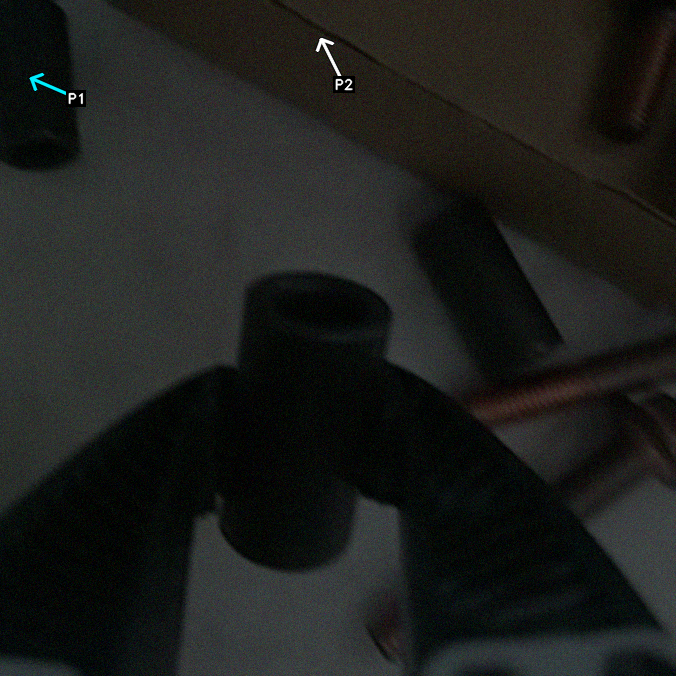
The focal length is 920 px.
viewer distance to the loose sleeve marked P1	20.5 cm.
